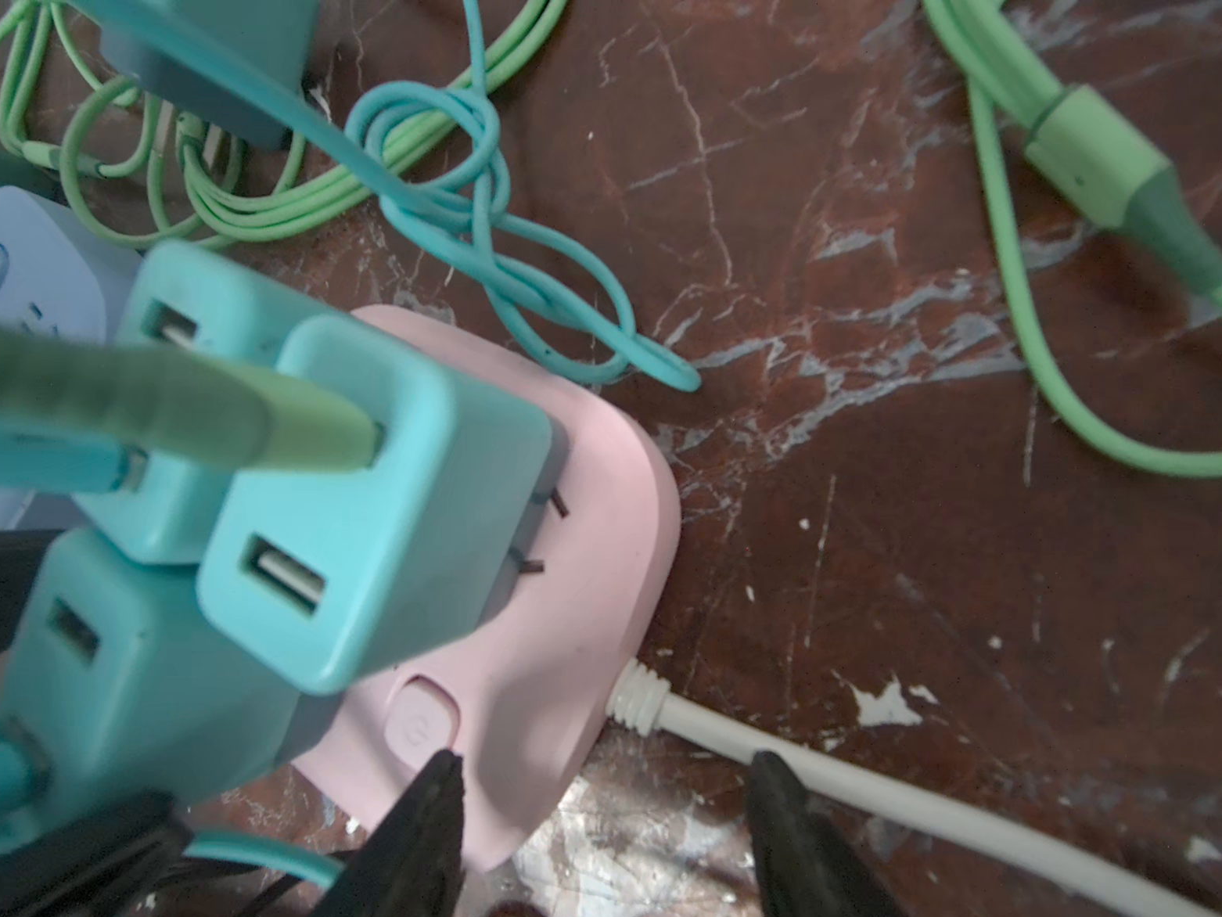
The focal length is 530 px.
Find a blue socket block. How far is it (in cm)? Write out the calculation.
Pixel: (354, 569)
Edges: (308, 692), (438, 363)
Apparent size = √((438 − 308)² + (692 − 363)²) = 354 px
Real size ≈ 3.9 cm
Distance = focal length × real size ÷ apparent size = 530 × 3.9 ÷ 354 = 5.8 cm
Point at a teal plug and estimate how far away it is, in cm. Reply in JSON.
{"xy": [140, 699], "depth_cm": 7.2}
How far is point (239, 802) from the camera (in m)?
0.160
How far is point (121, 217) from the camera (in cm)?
20.2
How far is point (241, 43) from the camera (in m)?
0.151
